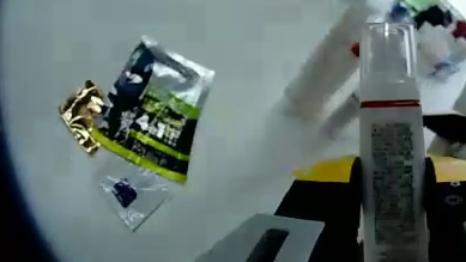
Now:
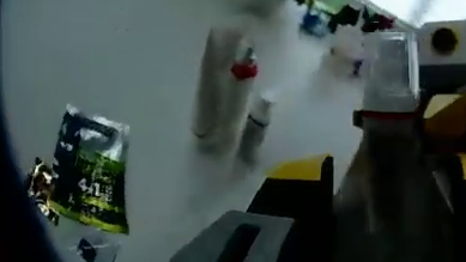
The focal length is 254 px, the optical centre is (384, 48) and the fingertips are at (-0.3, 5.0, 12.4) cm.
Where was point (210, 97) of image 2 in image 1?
[322, 69]
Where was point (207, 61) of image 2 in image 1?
[333, 35]
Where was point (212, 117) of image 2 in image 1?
[313, 87]
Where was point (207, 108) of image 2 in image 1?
[315, 78]
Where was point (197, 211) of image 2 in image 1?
[272, 175]
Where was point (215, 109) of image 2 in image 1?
[318, 79]
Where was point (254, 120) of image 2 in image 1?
[357, 99]
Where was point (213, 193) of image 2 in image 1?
[289, 159]
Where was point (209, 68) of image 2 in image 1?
[331, 41]
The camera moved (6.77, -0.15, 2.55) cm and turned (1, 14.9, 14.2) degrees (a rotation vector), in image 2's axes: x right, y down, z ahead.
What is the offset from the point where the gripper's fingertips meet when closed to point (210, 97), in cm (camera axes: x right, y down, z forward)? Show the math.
In image 1: (322, 69)
Lens distortion: too large to triangulate
Estimated depth: about 25.1 cm
Right of the camera: about -21.1 cm
Down from the camera: about 5.9 cm
From the fingertips = (right, down, depth) - fingertips = (-21.1, 5.9, 25.1) - (-0.3, 5.0, 12.4) = (-20.8, 0.9, 12.7) cm
Would the fingertips close on that exact spot? no
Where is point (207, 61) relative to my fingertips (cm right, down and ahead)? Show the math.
In image 1: (333, 35)
Lens distortion: too large to triangulate
Estimated depth: about 23.0 cm
Right of the camera: about -19.4 cm
Down from the camera: about 1.4 cm
From the fingertips = (right, down, depth) - fingertips = (-19.4, 1.4, 23.0) - (-0.3, 5.0, 12.4) = (-19.1, -3.6, 10.6) cm
Would the fingertips close on that exact spot? no
